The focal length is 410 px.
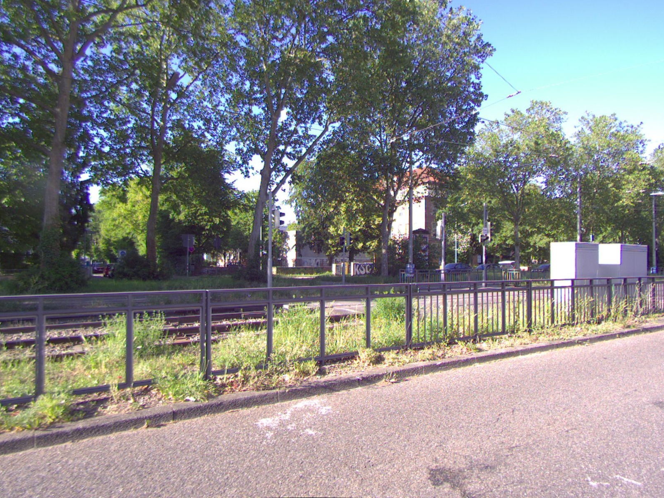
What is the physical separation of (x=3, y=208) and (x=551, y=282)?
116ft

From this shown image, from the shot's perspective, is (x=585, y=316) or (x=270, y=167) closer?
(x=585, y=316)

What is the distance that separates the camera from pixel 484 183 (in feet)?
134

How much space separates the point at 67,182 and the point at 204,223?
14.7m

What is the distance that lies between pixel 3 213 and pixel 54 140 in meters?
17.3

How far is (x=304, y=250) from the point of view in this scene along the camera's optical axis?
72.0m

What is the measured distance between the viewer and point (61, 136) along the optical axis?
16.5 m

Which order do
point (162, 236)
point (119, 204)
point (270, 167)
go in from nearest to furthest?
1. point (270, 167)
2. point (162, 236)
3. point (119, 204)

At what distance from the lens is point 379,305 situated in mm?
7073

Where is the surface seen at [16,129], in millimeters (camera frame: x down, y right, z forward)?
(-4682, -12863, 16126)

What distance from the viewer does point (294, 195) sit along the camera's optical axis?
192 ft

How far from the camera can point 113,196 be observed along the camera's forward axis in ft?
200

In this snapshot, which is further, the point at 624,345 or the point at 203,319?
the point at 203,319

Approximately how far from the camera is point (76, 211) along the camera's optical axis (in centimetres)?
4249

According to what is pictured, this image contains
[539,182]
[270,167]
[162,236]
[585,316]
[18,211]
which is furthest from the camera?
[539,182]

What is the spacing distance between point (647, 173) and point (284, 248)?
176ft

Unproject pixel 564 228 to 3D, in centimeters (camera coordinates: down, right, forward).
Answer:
(-268, 3220, 5836)

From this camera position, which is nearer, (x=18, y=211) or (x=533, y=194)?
(x=18, y=211)

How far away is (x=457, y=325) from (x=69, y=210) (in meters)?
46.3

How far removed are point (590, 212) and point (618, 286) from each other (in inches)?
1706

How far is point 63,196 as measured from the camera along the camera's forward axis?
40.7 m

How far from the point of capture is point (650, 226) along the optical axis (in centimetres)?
5664

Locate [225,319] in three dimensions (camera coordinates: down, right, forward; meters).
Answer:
(1.60, -2.52, 9.54)
